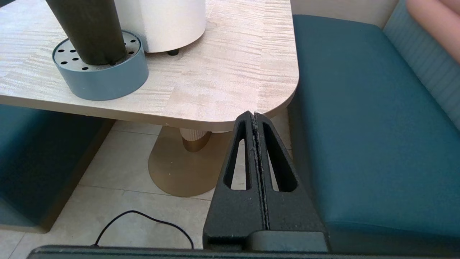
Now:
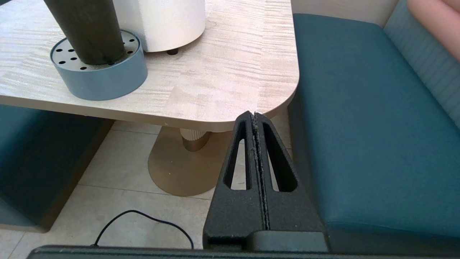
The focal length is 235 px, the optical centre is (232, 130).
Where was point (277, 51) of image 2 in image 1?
[277, 52]
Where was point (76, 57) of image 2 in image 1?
[78, 58]
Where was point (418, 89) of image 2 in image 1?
[417, 90]
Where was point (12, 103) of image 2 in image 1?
[14, 103]
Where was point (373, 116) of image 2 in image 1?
[373, 117]
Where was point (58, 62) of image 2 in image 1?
[60, 63]
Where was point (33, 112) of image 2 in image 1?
[34, 112]
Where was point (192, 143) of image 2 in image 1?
[192, 144]
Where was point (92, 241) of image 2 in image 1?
[92, 242]
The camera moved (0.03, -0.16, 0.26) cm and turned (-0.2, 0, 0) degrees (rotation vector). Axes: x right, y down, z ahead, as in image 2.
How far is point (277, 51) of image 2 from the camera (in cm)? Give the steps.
In image 1: (277, 52)
Lens distortion: small
Corrected for the turn = (277, 52) rotated by (0.2, 0, 0) degrees = (277, 51)
Shift in x = 277 - 277 = 0 px, too small to triangulate
Depth by eye ≈ 45.1 cm
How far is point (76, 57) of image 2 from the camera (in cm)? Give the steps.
In image 1: (78, 58)
Lens distortion: small
Corrected for the turn = (78, 58) rotated by (0.2, 0, 0) degrees = (78, 57)
Shift in x = 78 - 76 = 2 px, too small to triangulate
Depth by eye ≈ 31.9 cm
